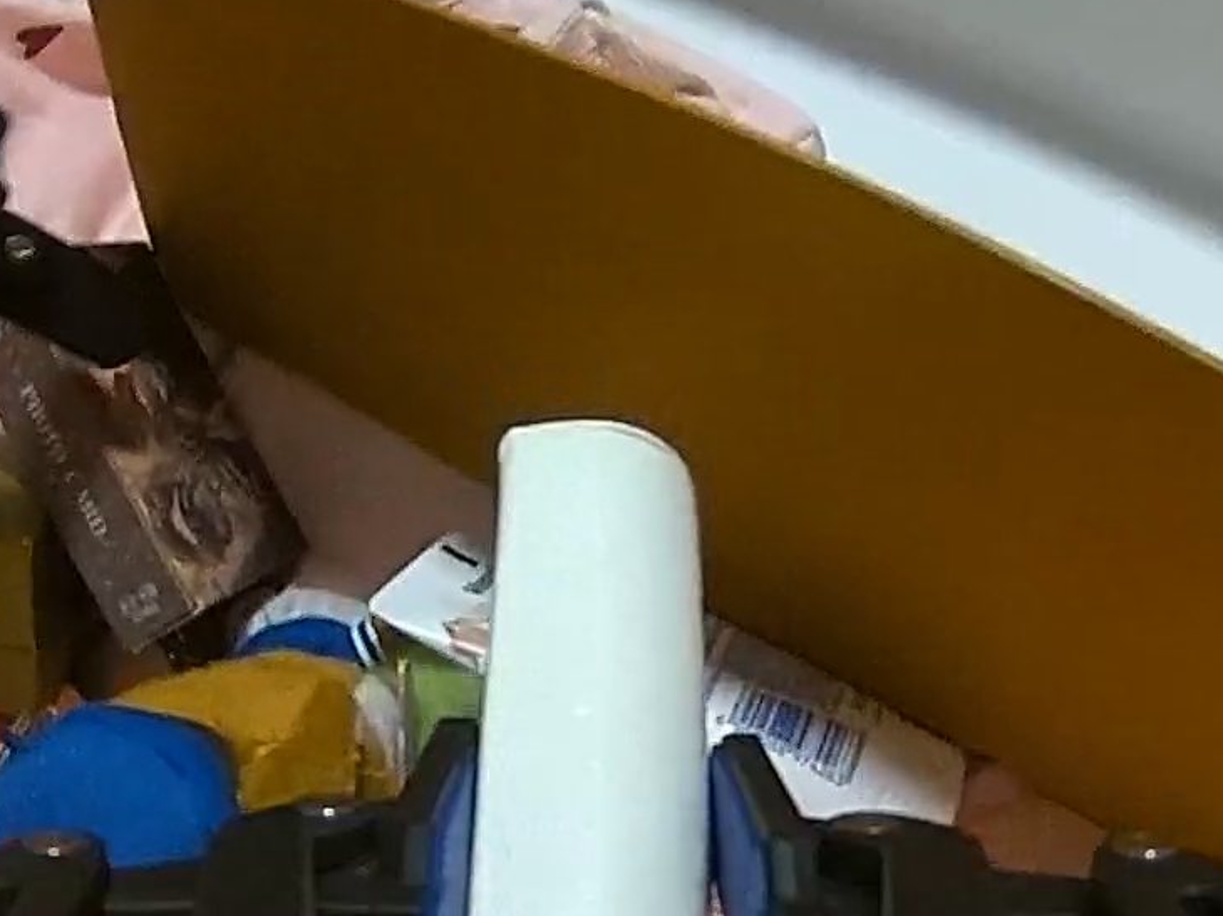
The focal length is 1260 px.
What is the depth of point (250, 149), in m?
0.238
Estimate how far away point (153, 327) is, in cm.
27.6
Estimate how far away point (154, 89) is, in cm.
24.2
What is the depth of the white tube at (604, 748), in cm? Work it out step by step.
True size ≈ 2.3 cm
Edge pixels: (479, 745), (704, 752)
Size in pixels = sqrt((704 - 479)^2 + (752 - 745)^2) = 225 px
Distance = focal length * true size / size in pixels = 1260 * 2.3 / 225 = 12.9 cm
